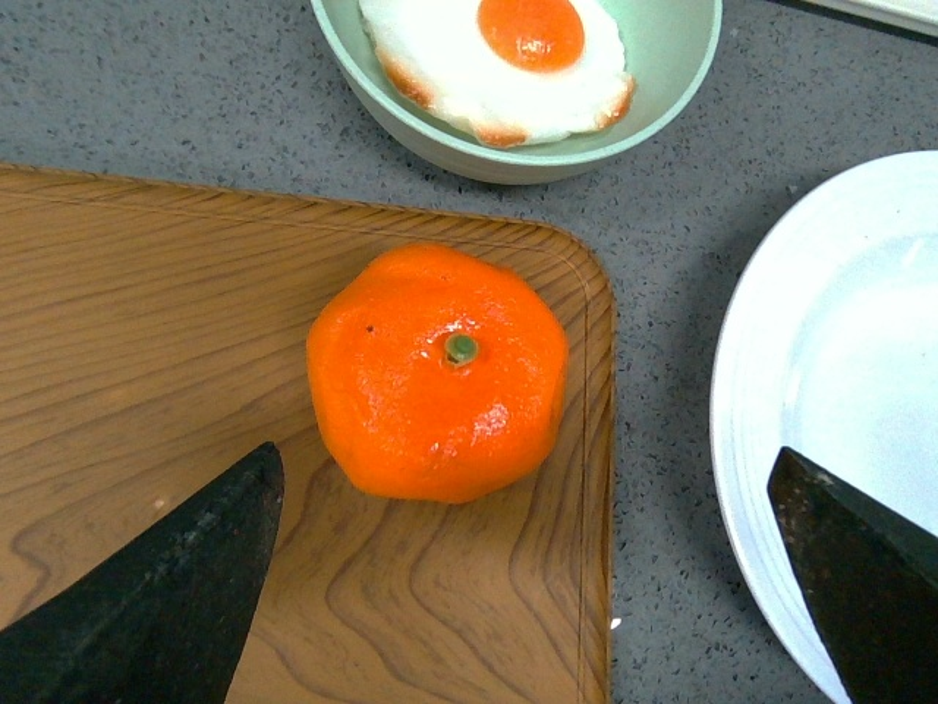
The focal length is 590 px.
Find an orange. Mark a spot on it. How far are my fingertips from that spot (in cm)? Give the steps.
Where the fingertips would meet: pixel (527, 467), depth ~ 10.2 cm
Orange: pixel (437, 374), depth ~ 14.1 cm
Forward = object depth - fingertip depth = 14.1 - 10.2 = 3.9 cm
Right of the fingertips ~ -1.8 cm
Down from the fingertips ~ -1.5 cm
Total distance = sqrt(forward**2 + right**2 + down**2) = sqrt(3.9**2 + (-1.8)**2 + (-1.5)**2) = 4.5 cm
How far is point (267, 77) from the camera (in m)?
0.22
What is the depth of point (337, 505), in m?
0.18
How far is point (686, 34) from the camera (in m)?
0.20
